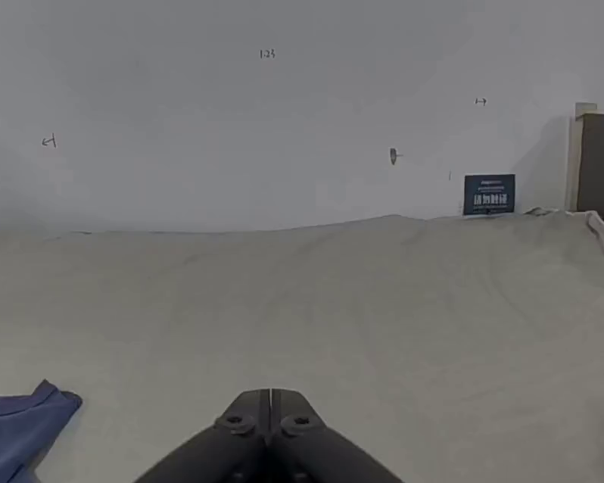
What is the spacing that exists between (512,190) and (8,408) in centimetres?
132.2

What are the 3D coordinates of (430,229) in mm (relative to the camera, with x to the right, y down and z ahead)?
(320, -28, 1042)

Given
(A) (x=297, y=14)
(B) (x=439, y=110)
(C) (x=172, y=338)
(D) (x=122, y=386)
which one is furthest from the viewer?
(B) (x=439, y=110)

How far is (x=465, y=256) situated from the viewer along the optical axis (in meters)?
0.846

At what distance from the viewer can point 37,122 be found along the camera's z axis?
1048 mm

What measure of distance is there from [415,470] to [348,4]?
3.557 ft

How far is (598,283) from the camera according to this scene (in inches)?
25.62

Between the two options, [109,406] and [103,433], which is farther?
[109,406]

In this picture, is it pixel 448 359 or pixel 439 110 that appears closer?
pixel 448 359

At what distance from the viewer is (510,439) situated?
1.204 ft

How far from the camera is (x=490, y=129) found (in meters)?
1.162

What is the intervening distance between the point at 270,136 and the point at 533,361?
2.814ft

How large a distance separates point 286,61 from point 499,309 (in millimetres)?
810

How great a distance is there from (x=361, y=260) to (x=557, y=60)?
93.9 centimetres

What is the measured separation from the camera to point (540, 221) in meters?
1.058

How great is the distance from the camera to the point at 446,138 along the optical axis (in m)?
1.160

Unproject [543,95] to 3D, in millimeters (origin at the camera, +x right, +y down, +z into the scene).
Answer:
(750, -431, 1143)

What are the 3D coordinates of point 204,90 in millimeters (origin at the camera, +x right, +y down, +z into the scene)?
(-256, -401, 1071)

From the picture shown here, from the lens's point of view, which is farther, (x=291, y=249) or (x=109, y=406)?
(x=291, y=249)

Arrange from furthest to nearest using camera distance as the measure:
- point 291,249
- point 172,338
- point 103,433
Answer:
1. point 291,249
2. point 172,338
3. point 103,433

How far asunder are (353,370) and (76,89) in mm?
1046

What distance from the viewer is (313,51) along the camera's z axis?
3.491 ft

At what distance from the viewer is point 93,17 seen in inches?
38.58
